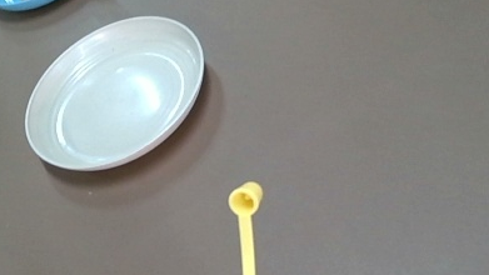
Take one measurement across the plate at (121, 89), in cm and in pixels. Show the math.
True size ≈ 19.7 cm
Edge pixels: (33, 149), (197, 40)
Apparent size = √((197 - 33)² + (149 - 40)²) = 197 px
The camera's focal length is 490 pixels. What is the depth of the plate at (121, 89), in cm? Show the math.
Depth = focal length · true size / apparent size = 490 · 19.7 / 197 = 49.0 cm
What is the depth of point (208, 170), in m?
0.424
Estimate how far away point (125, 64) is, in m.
0.526
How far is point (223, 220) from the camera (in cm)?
39.4
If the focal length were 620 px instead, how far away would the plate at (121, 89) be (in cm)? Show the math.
Depth = focal length · true size / apparent size = 620 · 19.7 / 197 = 62.0 cm
